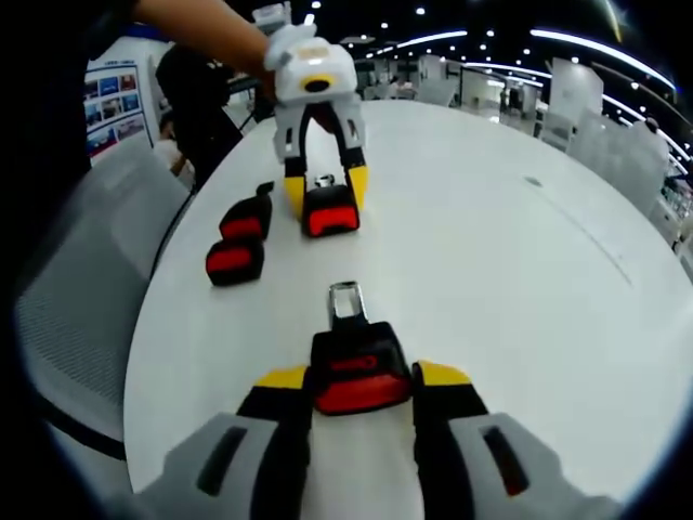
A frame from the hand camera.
the surface at <351, 250> z distance from camera = 205 millimeters
the surface at <305, 244> distance from the surface at <230, 231> = 81 millimeters
depth reading for the surface at <305, 244> = 217 millimeters
the surface at <351, 250> / the surface at <337, 90> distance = 154 millimeters
depth to the surface at <358, 384> = 98 millimeters
the surface at <230, 231> or the surface at <263, 177> farther away = The surface at <263, 177>
direct distance the surface at <347, 284>–the surface at <263, 177> = 302 millimeters
